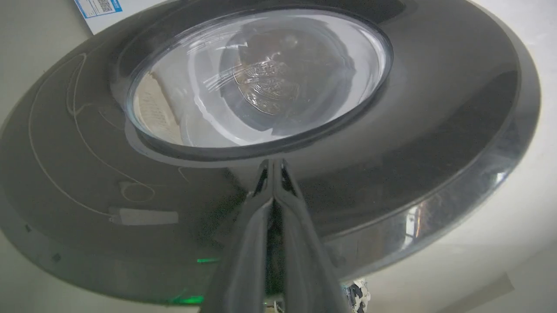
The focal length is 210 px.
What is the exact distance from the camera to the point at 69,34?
45.3cm
